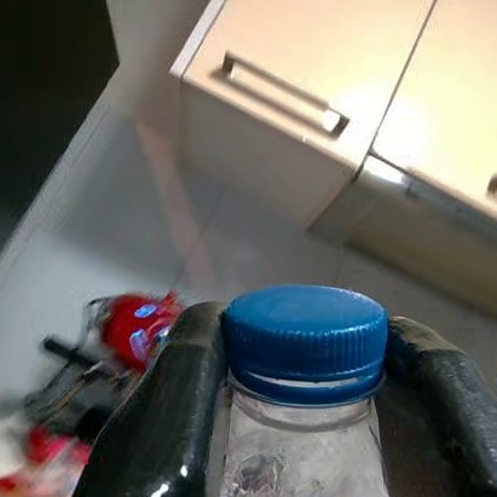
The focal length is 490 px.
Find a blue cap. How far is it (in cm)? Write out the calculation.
Location: (306, 345)
Edges: (226, 345), (385, 345)
Apparent size = 385 - 226 = 159 px
True size: about 2.6 cm
Distance from the camera = focal length * true size / apparent size = 490 * 2.6 / 159 = 8.0 cm
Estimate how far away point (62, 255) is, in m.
0.928
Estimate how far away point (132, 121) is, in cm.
97.8
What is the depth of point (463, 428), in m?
0.061
